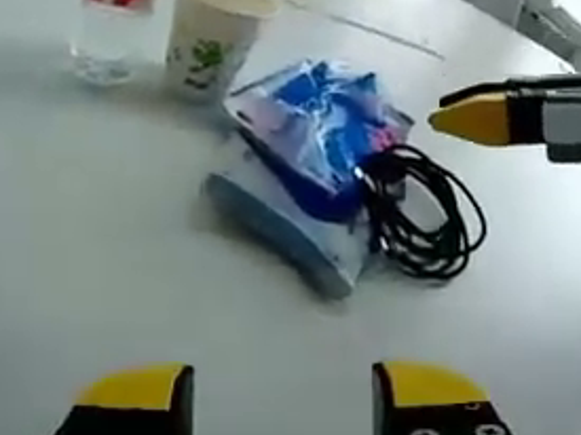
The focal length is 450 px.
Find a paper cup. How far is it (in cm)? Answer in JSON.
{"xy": [220, 17], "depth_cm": 27.0}
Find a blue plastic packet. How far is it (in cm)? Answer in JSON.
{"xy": [315, 117], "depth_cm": 27.4}
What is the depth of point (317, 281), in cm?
24.9
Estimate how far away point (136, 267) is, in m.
0.208
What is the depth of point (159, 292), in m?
0.204
